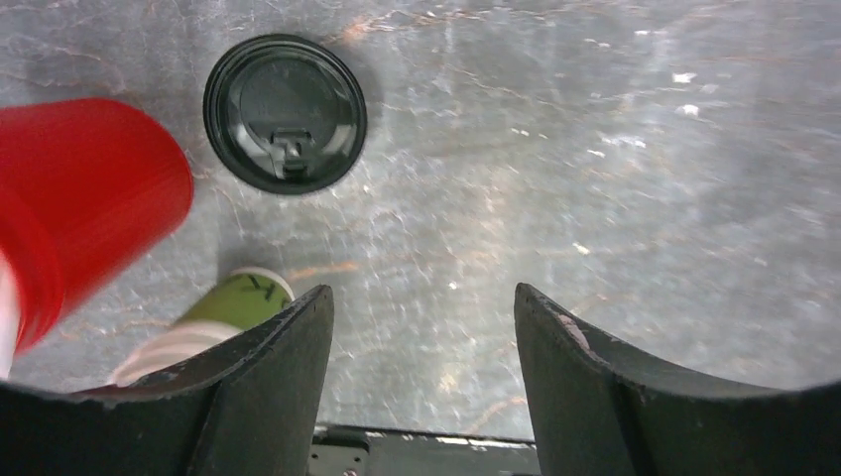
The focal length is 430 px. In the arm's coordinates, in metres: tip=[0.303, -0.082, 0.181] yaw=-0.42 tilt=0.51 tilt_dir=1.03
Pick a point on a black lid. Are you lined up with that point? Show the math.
Black lid: pixel (285, 103)
Going straight down, the gripper lands at: (408, 176)
Gap right in the picture ≈ -0.075 m
Gap up in the picture ≈ 0.055 m
Picture right, in the arm's axes = (cos(yaw), sin(yaw)) = (cos(-0.42), sin(-0.42)) = (0.913, -0.408)
Picture up, in the arm's axes = (-sin(yaw), cos(yaw)) = (0.408, 0.913)
Move = gap right * picture right + gap up * picture up = -0.075 * (0.913, -0.408) + 0.055 * (0.408, 0.913) = (-0.046, 0.081) m
Goal = tip + move = (0.303, -0.082) + (-0.046, 0.081) = (0.257, -0.001) m
Length of the move = sqrt((-0.046)^2 + 0.081^2) = 0.093 m
Lined up (within 0.02 m)? 0.093 >= 0.02, so no
